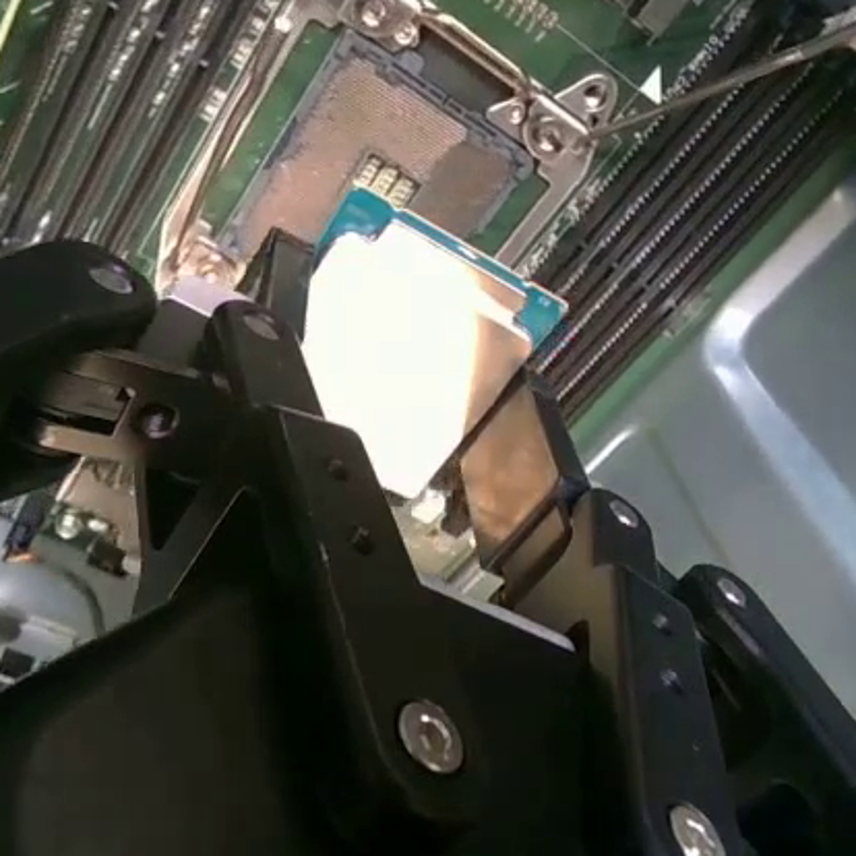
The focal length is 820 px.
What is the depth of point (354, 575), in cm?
7.4
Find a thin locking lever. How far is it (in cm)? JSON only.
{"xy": [772, 63], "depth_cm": 15.9}
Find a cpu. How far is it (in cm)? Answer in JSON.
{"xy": [408, 364], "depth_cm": 14.5}
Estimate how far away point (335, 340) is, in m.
0.14
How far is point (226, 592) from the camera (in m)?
0.08
